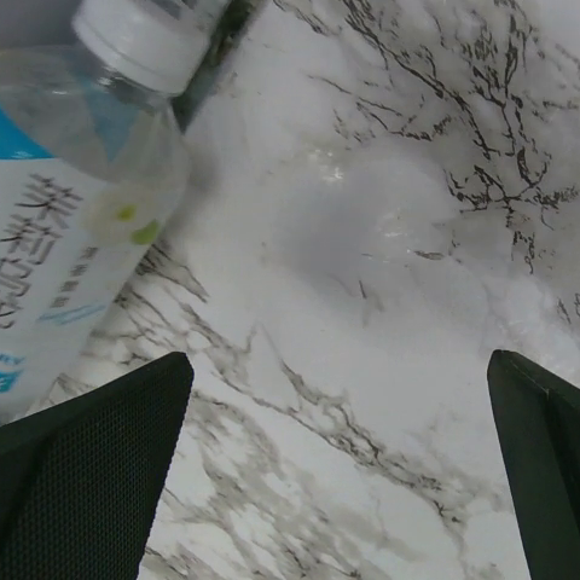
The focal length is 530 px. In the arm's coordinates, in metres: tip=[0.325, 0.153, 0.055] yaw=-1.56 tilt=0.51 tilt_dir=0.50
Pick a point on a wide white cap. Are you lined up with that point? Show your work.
Wide white cap: at (143, 35)
Spot straight below the gripper: (374, 298)
Gap right in the image ≈ -0.058 m
Gap up in the image ≈ 0.085 m
Image right, in the arm's axes = (cos(yaw), sin(yaw)) = (cos(-1.56), sin(-1.56)) = (0.011, -1.000)
Image up, in the arm's axes = (-sin(yaw), cos(yaw)) = (1.000, 0.011)
Move = gap right × image right + gap up × image up = -0.058 × (0.011, -1.000) + 0.085 × (1.000, 0.011) = (0.084, 0.059) m
New position = tip + move = (0.325, 0.153) + (0.084, 0.059) = (0.409, 0.212) m
Length of the move = √(0.084² + 0.059²) = 0.103 m
Lined up (within 0.02 m)? 0.103 ≥ 0.02, so no
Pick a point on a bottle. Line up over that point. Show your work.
Bottle: at (58, 178)
Spot straight below the gripper: (374, 298)
Gap right in the image ≈ -0.076 m
Gap up in the image ≈ 0.049 m
Image right, in the arm's axes = (cos(yaw), sin(yaw)) = (cos(-1.56), sin(-1.56)) = (0.011, -1.000)
Image up, in the arm's axes = (-sin(yaw), cos(yaw)) = (1.000, 0.011)
Move = gap right × image right + gap up × image up = -0.076 × (0.011, -1.000) + 0.049 × (1.000, 0.011) = (0.048, 0.077) m
New position = tip + move = (0.325, 0.153) + (0.048, 0.077) = (0.373, 0.230) m
Length of the move = √(0.048² + 0.077²) = 0.091 m
Lined up before moving (within 0.02 m)? 0.091 ≥ 0.02, so no
